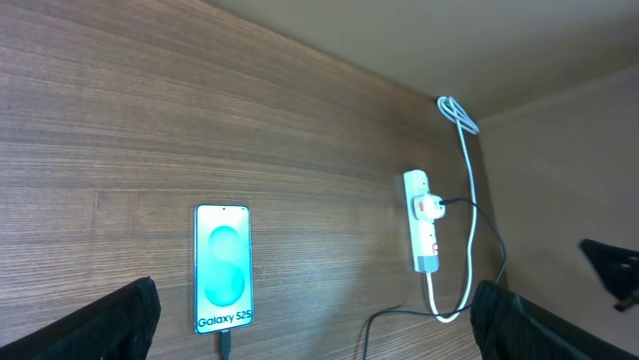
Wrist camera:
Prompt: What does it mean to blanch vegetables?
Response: Boil briefly, then cool in ice water.

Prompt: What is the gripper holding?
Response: Nothing that can be seen.

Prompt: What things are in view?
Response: A phone with a cable, a white power strip with a plug and cord, and dark gripper parts are visible on or around a wood-grain surface.

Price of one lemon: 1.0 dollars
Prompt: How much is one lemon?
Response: 1.0 dollars

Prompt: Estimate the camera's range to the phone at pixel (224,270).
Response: Approximately 385 millimeters

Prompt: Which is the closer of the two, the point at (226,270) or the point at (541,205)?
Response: The point at (226,270)

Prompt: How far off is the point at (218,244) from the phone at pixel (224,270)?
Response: Approximately 32 millimeters

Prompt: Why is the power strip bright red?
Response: It isn't red; the power strip is white.

